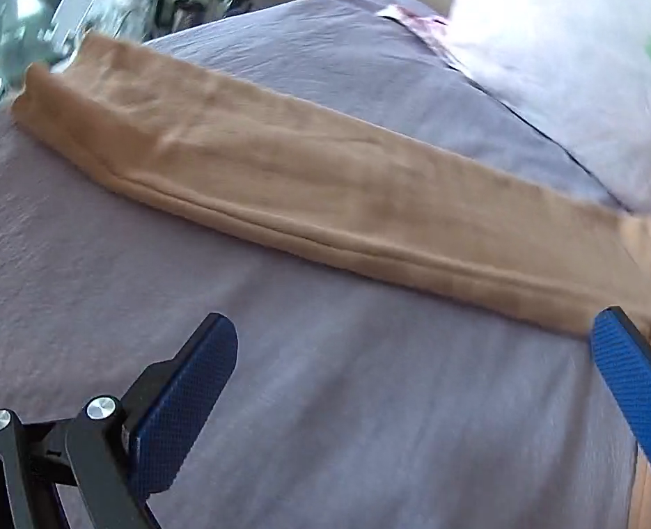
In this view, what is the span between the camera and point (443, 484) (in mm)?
149

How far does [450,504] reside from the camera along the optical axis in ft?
0.47

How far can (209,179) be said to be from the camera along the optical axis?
19.1cm

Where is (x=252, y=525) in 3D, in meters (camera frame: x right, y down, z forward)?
(-0.028, 0.085, 0.120)

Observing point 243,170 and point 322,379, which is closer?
point 322,379

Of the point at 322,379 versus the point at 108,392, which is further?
the point at 322,379

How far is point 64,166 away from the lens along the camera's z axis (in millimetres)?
166

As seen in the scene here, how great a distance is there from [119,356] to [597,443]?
0.22 meters

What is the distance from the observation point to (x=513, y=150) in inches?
12.48

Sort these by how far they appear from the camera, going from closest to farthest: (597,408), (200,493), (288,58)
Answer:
1. (200,493)
2. (597,408)
3. (288,58)

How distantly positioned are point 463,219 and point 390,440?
137 mm

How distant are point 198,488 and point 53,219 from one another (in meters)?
0.12

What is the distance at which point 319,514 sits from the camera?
0.425 ft

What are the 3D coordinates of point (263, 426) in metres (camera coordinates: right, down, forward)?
(-0.023, 0.057, 0.142)

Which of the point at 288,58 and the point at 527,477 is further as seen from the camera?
the point at 288,58

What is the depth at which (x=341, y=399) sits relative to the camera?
0.16 m

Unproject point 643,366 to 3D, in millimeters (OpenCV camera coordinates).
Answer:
(65, 25, 71)

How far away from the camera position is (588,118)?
0.31 meters

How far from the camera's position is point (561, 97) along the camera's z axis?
0.31m

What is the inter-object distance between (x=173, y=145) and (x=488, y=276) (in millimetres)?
166

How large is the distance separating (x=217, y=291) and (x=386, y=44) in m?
0.28

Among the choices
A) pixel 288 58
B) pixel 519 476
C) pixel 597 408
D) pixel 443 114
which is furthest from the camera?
pixel 443 114

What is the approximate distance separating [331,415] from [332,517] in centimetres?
3.9
